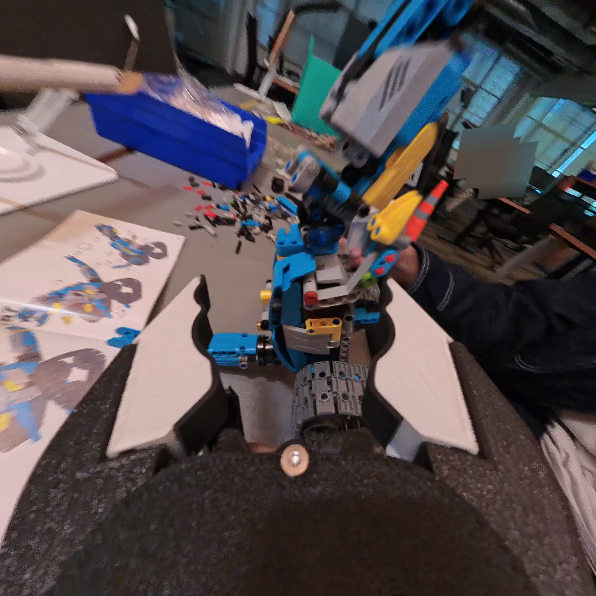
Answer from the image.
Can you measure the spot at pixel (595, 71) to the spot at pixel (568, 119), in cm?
66.6
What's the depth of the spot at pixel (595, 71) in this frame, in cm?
420.5
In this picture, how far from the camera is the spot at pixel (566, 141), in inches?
180.7
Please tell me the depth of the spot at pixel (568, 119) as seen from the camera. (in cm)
457.1
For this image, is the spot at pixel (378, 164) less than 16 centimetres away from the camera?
yes
